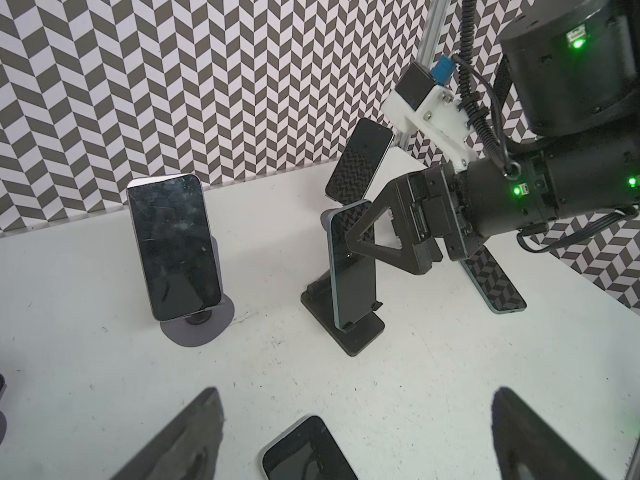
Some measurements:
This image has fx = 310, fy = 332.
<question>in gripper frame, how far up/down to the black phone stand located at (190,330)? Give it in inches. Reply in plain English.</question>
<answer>The up/down move of the end effector in its own frame that lines it up with the black phone stand located at (190,330) is 8.3 inches down.</answer>
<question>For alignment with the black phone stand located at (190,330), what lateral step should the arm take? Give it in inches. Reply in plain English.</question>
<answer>Maybe 7.8 inches to the left.</answer>
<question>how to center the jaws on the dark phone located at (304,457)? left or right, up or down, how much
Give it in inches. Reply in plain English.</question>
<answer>Shift 1.7 inches to the left and 10.1 inches down.</answer>
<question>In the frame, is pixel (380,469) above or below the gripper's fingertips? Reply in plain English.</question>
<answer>Pixel (380,469) appears below the gripper's fingertips in the frame.</answer>
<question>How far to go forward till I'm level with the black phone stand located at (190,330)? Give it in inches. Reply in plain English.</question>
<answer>The black phone stand located at (190,330) is 9.6 inches ahead.</answer>
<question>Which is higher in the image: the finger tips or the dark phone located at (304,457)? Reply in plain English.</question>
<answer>In the image, the finger tips appear higher than the dark phone located at (304,457).</answer>
